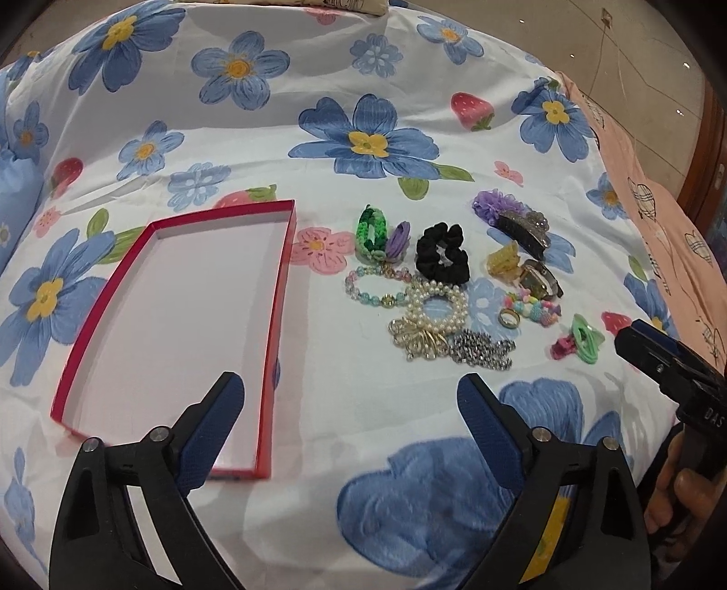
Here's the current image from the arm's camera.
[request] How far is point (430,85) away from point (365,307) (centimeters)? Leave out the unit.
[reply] 55.2
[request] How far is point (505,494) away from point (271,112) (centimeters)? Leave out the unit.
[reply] 61.2
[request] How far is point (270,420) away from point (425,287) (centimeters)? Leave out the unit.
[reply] 17.8
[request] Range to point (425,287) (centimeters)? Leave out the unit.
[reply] 25.7
